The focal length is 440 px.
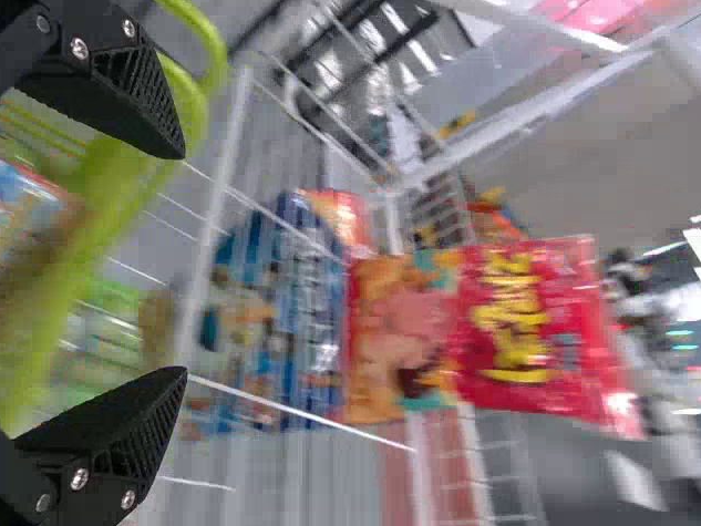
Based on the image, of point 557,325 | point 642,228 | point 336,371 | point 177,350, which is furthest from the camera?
point 642,228

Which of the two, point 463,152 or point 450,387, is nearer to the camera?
point 450,387

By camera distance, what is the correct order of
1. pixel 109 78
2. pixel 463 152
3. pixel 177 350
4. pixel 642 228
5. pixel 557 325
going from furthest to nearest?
pixel 642 228 > pixel 463 152 > pixel 557 325 > pixel 177 350 > pixel 109 78

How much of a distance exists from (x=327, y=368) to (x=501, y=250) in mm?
198

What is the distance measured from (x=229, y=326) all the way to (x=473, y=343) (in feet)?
0.858

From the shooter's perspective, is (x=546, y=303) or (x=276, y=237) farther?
(x=276, y=237)

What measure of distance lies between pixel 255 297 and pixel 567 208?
195.8 cm

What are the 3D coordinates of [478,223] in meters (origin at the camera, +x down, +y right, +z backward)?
(-0.129, 0.416, -1.406)

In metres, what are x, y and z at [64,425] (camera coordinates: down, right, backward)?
(0.040, -0.071, -0.108)

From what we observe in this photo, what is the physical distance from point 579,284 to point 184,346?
1.003ft

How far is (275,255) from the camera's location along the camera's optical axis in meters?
0.481

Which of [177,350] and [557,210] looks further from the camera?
[557,210]

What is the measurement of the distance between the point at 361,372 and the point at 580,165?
1.869m

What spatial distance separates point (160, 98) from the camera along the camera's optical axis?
0.128m

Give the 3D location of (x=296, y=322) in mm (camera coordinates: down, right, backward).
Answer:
(62, -56, -451)

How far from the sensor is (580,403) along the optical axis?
304 mm

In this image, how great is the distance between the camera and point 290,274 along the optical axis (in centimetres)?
47.2

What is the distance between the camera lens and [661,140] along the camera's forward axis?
1.714 m

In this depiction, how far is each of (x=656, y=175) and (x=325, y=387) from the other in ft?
6.584

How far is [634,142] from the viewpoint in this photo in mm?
1742

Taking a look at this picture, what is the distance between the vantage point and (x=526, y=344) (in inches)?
12.76

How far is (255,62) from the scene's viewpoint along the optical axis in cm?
44.7

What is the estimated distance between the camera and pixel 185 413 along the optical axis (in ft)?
1.535
